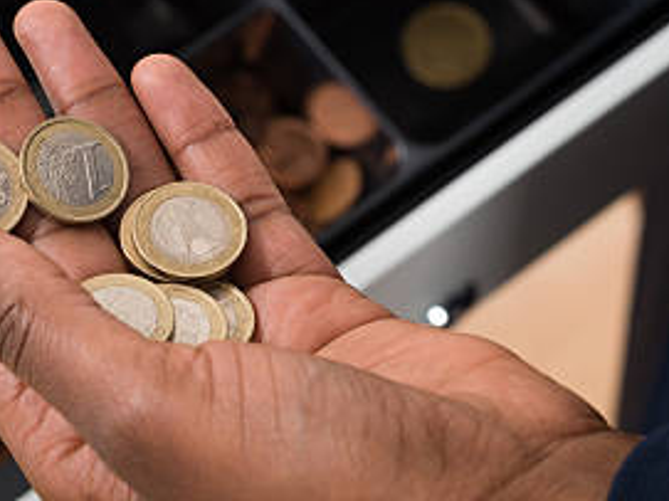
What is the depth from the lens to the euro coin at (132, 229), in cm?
60.1
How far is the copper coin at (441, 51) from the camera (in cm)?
77.6
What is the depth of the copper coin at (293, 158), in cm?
72.8
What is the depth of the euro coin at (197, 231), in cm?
59.7
